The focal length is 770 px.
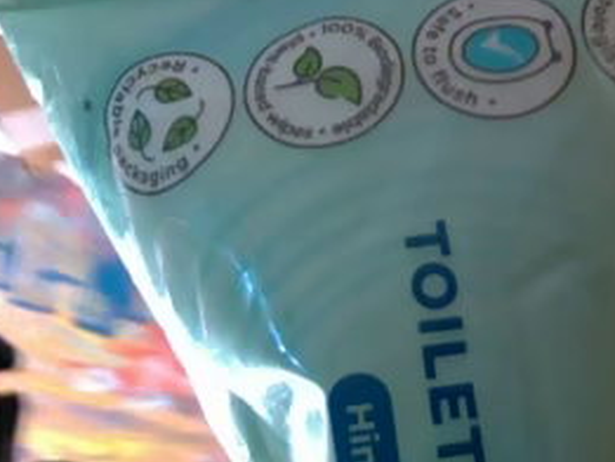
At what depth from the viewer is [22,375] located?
1199mm

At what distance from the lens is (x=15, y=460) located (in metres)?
0.50

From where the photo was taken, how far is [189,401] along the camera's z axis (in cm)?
122.9

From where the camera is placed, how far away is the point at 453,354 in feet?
0.24

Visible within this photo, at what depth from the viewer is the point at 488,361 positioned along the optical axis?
72mm

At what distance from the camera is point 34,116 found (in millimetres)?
966

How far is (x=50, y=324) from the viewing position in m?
1.14

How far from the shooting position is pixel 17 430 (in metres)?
0.52

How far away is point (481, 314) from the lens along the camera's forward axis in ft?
0.25
